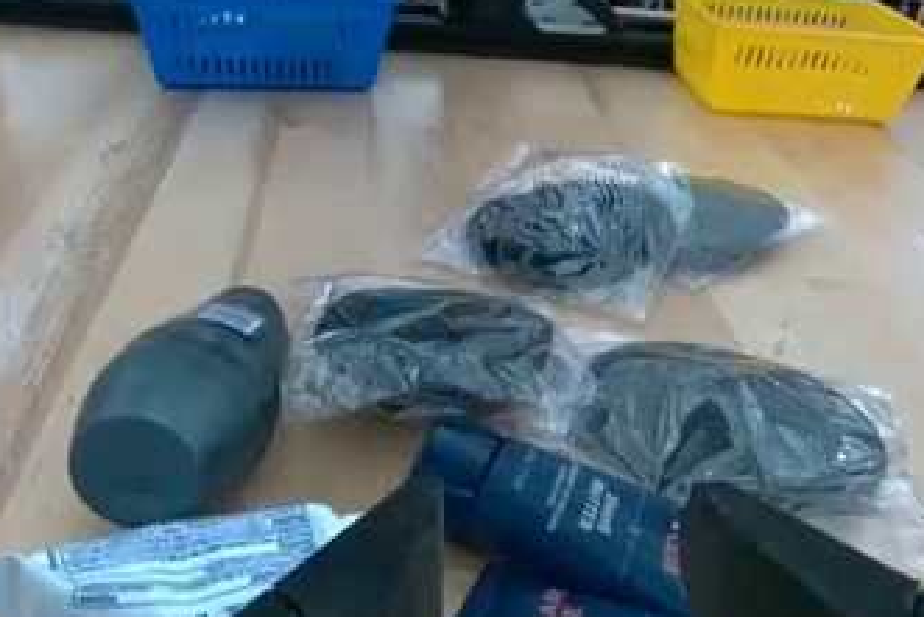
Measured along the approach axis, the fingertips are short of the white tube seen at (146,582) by 7.3 cm.
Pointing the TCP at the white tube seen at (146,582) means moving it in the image down.
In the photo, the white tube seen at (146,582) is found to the left of the gripper.
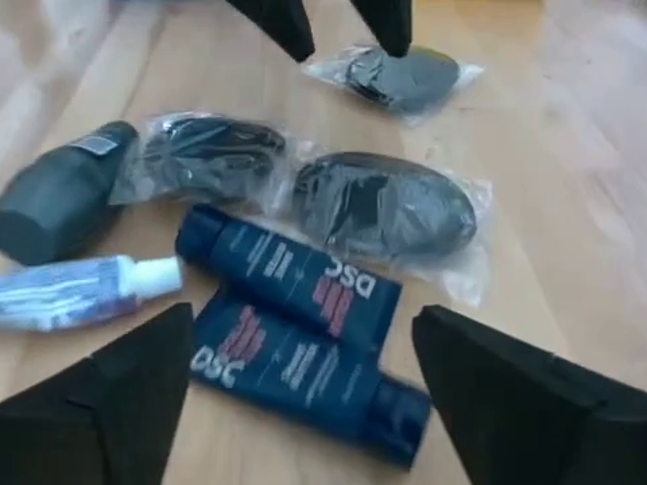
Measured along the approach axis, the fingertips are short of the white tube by 7.1 cm.
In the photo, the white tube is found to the left of the gripper.
